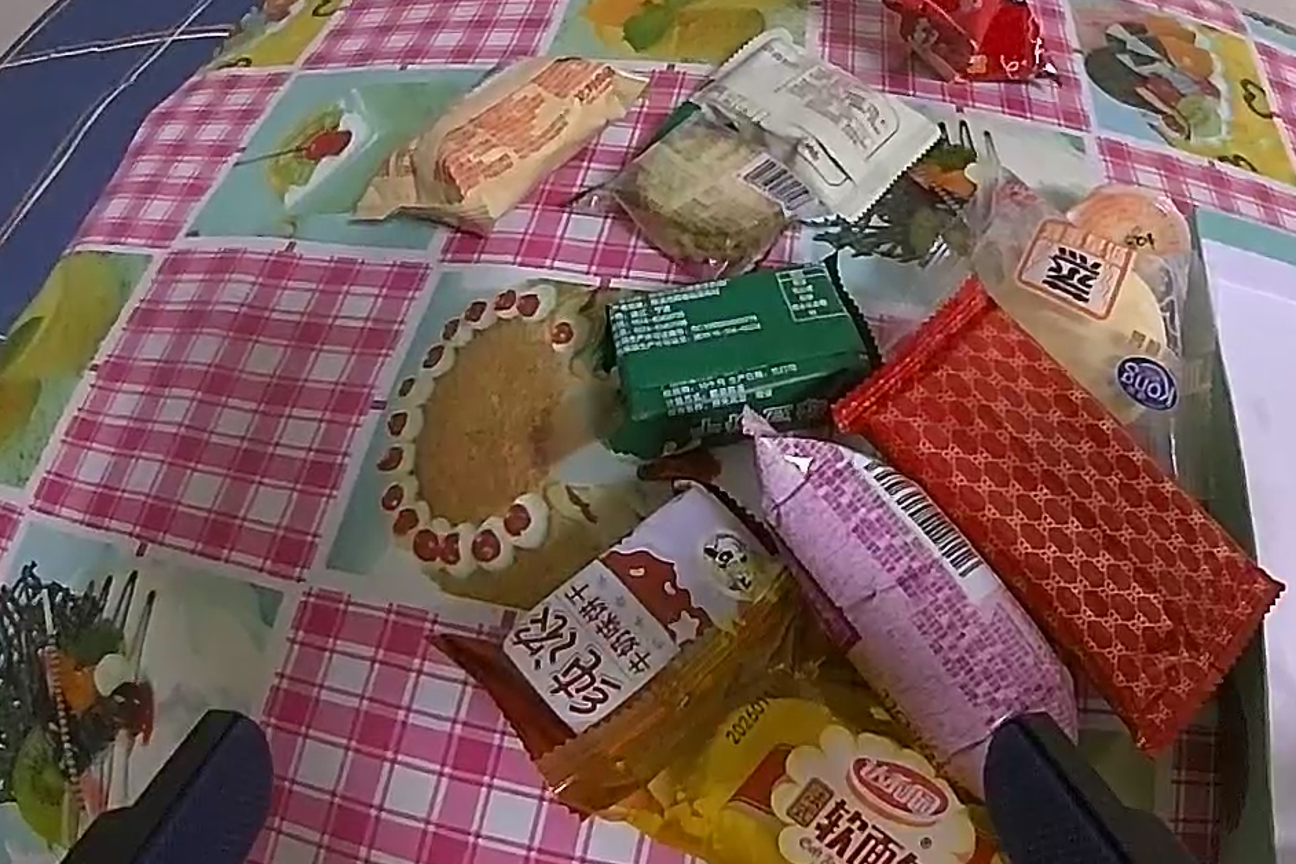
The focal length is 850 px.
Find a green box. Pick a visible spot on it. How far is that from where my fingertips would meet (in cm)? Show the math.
Where the fingertips would meet: at (620, 696), depth ~ 13.1 cm
Green box: at (775, 343), depth ~ 22.7 cm
Forward = object depth - fingertip depth = 22.7 - 13.1 = 9.6 cm
Right of the fingertips ~ 4.2 cm
Down from the fingertips ~ -7.1 cm
Total distance = sqrt(forward**2 + right**2 + down**2) = sqrt(9.6**2 + 4.2**2 + (-7.1)**2) = 12.7 cm
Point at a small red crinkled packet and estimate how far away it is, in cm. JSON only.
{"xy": [1126, 573], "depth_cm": 17.6}
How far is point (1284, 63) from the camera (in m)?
0.316
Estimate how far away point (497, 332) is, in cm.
26.8
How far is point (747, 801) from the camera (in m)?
0.150
